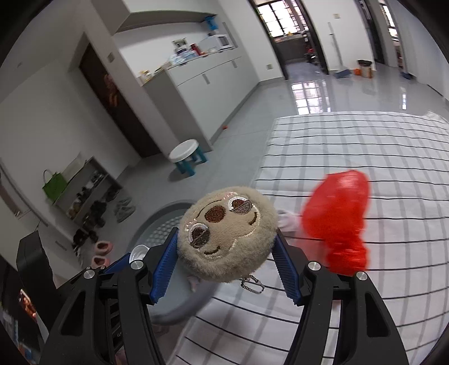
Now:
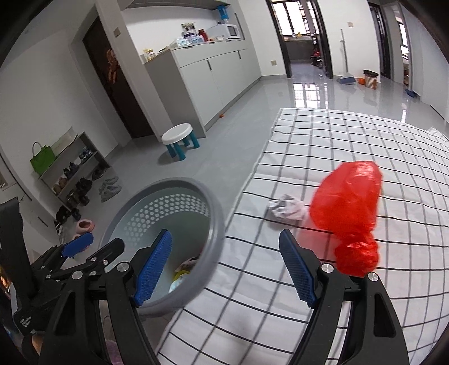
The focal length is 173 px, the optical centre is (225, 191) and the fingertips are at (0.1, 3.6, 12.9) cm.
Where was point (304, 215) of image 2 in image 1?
[296, 227]
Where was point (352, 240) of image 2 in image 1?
[340, 247]
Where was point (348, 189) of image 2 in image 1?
[332, 201]
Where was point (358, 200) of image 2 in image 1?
[342, 209]
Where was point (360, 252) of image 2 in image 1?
[348, 258]
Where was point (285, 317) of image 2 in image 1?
[283, 319]
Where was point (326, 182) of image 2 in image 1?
[313, 195]
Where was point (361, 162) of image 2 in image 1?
[343, 172]
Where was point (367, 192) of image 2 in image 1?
[350, 201]
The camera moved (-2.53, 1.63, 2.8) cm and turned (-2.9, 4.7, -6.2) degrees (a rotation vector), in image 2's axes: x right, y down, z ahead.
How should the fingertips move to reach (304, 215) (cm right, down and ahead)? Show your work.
In image 1: (296, 227)
Lens distortion: small
With the camera's turn undone = (296, 227) rotated by (2.9, -4.7, 6.2) degrees = (276, 223)
Shift in x = 276 − 304 = -28 px
Pixels from centre = 276 − 225 = 51 px
Depth = (focal length × move right − pixels from centre × move ahead) ÷ shift = (173 × (-2.53) − 51 × 2.8) ÷ (-28) = (-437.69 − 142.8) ÷ (-28) = -580.49 ÷ (-28) = 20.7 cm
Right of the camera ≈ 10.3 cm
Down from the camera ≈ 3.2 cm
From the fingertips = (right, down, depth) − fingertips = (10.3, 3.2, 20.7) − (0.1, 3.6, 12.9) = (10.2, -0.4, 7.8) cm
Between the fingers? no
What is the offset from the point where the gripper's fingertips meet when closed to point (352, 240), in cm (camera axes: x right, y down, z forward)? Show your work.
In image 1: (340, 247)
Lens distortion: too large to triangulate
Depth by eye ≈ 13.8 cm
Right of the camera ≈ 13.2 cm
Down from the camera ≈ 5.0 cm
From the fingertips = (right, down, depth) − fingertips = (13.2, 5.0, 13.8) − (0.1, 3.6, 12.9) = (13.1, 1.4, 0.9) cm
Between the fingers? no
